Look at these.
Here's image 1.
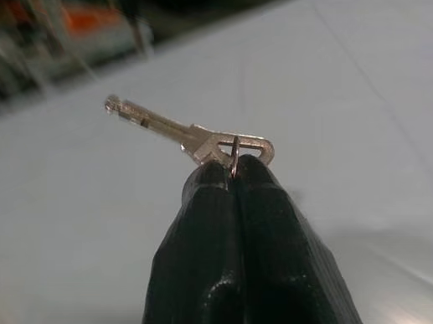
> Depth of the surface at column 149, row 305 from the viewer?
61 mm.
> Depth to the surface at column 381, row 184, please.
The camera is 203 mm from the surface at column 381, row 184.
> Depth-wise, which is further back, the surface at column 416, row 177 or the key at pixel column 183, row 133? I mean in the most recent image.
Farther: the surface at column 416, row 177
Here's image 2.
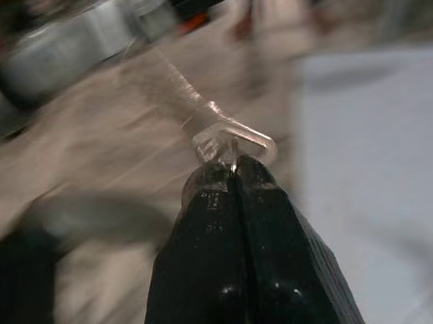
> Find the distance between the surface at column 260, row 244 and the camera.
62 mm, roughly.
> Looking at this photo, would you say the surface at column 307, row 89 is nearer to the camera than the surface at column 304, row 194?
No
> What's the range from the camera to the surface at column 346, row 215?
Somewhere near 307 mm.
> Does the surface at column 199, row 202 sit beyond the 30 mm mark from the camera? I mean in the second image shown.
Yes
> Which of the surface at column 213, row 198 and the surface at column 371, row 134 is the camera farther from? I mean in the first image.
The surface at column 371, row 134 lies farther out.
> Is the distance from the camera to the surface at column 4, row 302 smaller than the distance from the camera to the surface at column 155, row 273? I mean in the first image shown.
No
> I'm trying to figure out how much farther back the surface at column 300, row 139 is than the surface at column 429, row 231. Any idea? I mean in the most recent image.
By about 69 mm.
